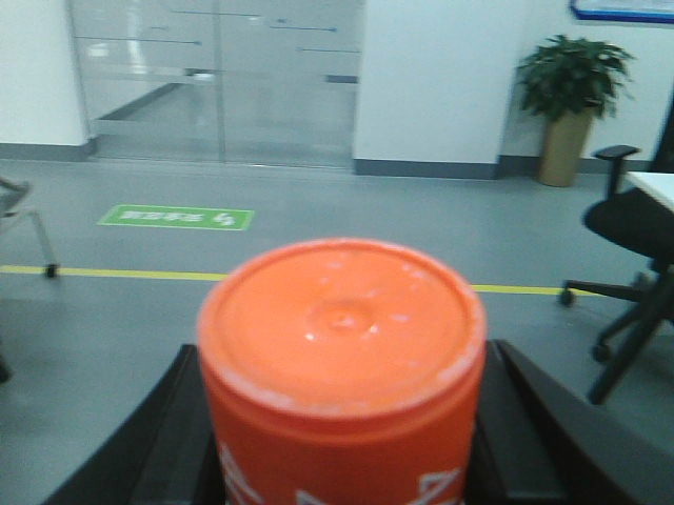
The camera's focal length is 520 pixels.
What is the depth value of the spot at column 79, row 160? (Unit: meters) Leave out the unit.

3.611

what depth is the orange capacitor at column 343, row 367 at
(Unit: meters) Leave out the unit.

0.077

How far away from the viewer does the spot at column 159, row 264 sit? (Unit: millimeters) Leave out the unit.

2312

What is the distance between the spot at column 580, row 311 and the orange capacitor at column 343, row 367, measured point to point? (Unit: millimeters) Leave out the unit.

2257

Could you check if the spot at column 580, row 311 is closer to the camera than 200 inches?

yes

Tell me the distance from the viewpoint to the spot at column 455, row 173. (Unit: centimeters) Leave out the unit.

351.8

